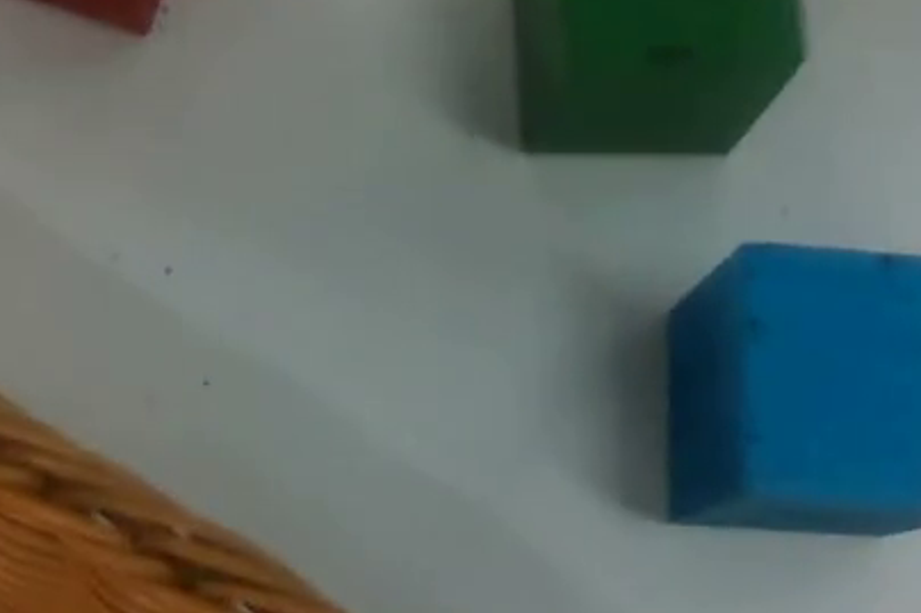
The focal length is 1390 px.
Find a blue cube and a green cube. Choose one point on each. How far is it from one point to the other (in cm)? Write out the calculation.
Blue cube: at (830, 386), depth ≈ 26.0 cm
Green cube: at (659, 10), depth ≈ 27.1 cm
Gap across the image ≈ 7.9 cm
Depth gap = 27.1 - 26.0 = 1.1 cm
Straight-line distance = √(gap across the image² + depth gap²) = √(7.9² + 1.1²) = 8.0 cm
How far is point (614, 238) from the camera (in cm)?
31.2
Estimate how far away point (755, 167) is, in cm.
32.1
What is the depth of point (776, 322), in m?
0.261
